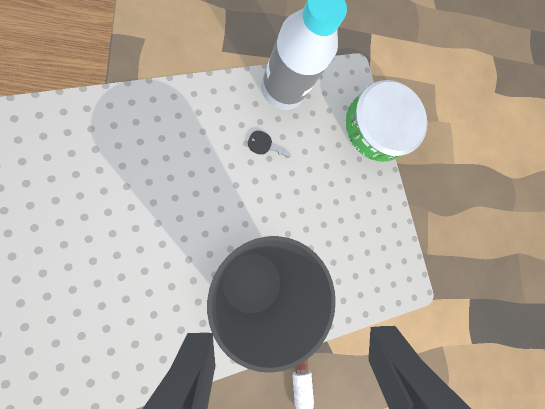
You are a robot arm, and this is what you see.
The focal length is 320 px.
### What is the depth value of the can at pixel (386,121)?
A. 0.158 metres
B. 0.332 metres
B. 0.332 metres

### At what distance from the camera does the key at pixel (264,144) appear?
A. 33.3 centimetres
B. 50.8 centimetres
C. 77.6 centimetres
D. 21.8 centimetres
A. 33.3 centimetres

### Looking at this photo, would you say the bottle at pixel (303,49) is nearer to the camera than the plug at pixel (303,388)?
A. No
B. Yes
B. Yes

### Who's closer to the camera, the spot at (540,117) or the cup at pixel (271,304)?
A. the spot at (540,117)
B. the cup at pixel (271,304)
B. the cup at pixel (271,304)

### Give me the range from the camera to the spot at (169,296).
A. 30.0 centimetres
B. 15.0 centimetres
A. 30.0 centimetres

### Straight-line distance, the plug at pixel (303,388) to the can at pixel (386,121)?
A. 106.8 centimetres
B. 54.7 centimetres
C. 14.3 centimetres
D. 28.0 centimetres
D. 28.0 centimetres

